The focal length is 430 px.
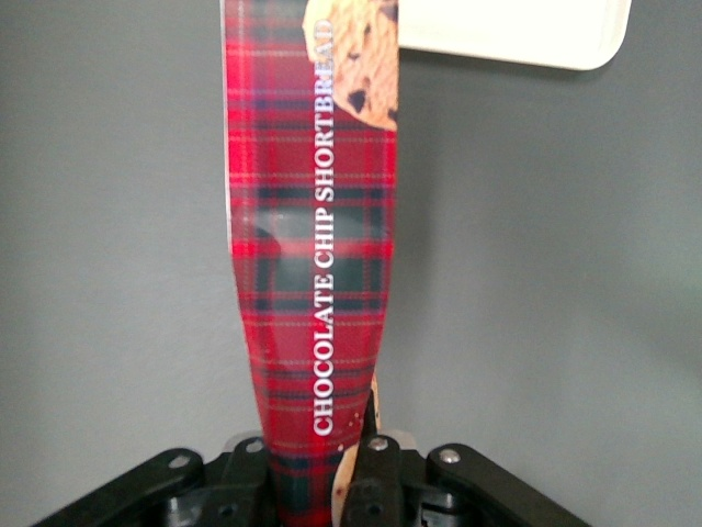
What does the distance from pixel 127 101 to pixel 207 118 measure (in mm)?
65

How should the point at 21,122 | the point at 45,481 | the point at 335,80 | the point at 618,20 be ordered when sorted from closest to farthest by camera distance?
the point at 335,80, the point at 21,122, the point at 618,20, the point at 45,481

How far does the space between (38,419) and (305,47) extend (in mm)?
453

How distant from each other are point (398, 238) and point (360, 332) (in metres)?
0.295

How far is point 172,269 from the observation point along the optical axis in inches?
14.86

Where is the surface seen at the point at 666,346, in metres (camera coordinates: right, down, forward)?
(0.327, 0.081, 0.443)

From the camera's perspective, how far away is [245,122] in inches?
3.77

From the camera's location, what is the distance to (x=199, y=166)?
1.189ft

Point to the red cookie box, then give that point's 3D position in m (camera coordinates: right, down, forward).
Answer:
(313,253), at (-0.010, -0.004, 0.099)

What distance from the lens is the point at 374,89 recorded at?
9.8 centimetres

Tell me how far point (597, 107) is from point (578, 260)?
142 millimetres

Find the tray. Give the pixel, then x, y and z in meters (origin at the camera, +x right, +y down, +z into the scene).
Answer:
(516,33), at (0.138, -0.202, 0.362)

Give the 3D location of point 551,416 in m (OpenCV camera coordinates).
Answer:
(0.207, 0.155, 0.446)

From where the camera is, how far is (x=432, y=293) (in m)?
0.406

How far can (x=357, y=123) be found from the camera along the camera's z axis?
9.9 cm

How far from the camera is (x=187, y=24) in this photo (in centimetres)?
34.0

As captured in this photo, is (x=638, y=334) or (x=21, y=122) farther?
(x=638, y=334)

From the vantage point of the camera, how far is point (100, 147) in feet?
1.154

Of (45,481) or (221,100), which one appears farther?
(45,481)
